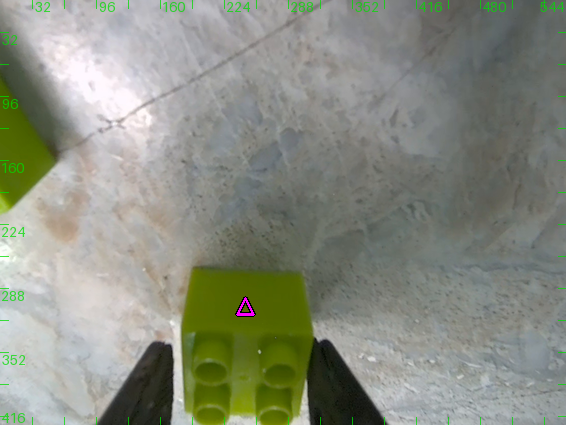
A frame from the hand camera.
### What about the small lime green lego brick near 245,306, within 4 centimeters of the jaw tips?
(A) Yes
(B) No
A

